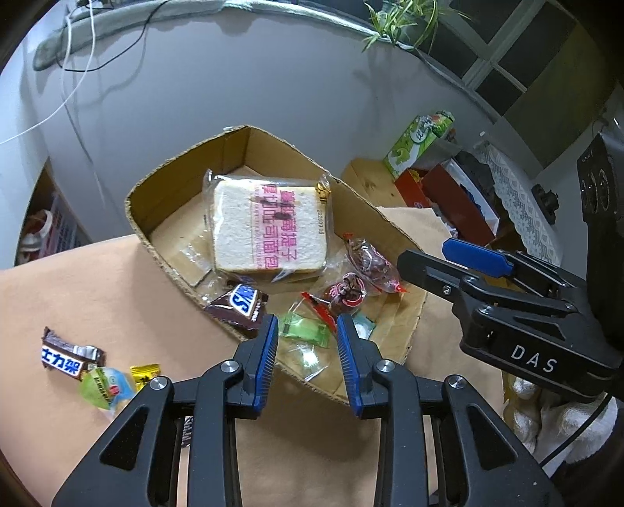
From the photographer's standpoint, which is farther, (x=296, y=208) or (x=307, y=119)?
(x=307, y=119)

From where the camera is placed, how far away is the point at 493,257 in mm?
131

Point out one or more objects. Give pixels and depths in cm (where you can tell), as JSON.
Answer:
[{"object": "small yellow sweet", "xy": [144, 374], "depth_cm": 14.4}, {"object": "green candy", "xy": [304, 330], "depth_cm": 20.8}, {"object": "round green-wrapped sweet", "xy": [105, 388]}, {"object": "bench", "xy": [98, 281]}, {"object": "cardboard box", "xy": [168, 187], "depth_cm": 19.4}]

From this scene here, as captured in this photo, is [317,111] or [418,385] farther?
[317,111]

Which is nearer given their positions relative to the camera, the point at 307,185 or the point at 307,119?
the point at 307,185

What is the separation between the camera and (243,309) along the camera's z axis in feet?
0.495

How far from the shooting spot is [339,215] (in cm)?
25.7

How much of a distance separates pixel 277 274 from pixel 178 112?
49.3 cm

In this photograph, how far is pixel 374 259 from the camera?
0.228 metres

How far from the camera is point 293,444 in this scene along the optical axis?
16.8 cm

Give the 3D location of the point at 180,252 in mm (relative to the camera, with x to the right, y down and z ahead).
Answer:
(-120, -6, 204)

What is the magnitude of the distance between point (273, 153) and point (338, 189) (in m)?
0.083

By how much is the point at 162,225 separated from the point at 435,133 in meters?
0.788

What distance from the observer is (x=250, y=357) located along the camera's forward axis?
8.5 cm

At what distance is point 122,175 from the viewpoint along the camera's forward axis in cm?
49.0

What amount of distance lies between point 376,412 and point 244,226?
0.169m

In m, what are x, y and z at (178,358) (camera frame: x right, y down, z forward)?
(-0.110, 0.085, 0.171)

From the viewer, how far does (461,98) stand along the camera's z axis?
572 millimetres
